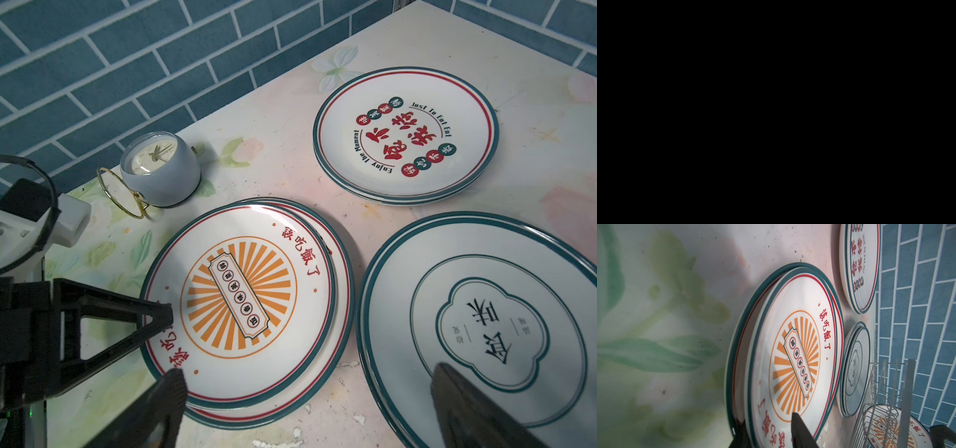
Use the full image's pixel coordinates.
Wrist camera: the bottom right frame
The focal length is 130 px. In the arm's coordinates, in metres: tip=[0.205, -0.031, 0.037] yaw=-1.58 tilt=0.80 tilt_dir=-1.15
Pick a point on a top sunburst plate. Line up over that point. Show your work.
Top sunburst plate: pixel (792, 363)
Where the gripper would land: (762, 413)
Offset right in the image ≈ 0.052 m
Offset up in the image ≈ 0.025 m
Image right, in the arm's axes = (cos(yaw), sin(yaw)) = (cos(-1.58), sin(-1.58)) = (-0.009, -1.000)
Image up, in the arm's axes = (-sin(yaw), cos(yaw)) = (1.000, -0.009)
Move = offset right × image right + offset up × image up = 0.052 × (-0.009, -1.000) + 0.025 × (1.000, -0.009) = (0.025, -0.052) m
Goal = tip + move = (0.205, -0.031) + (0.025, -0.052) = (0.230, -0.083) m
Distance to move = √(0.025² + (-0.052)²) = 0.058 m
Lined up already (within 0.02 m)? 0.058 ≥ 0.02, so no
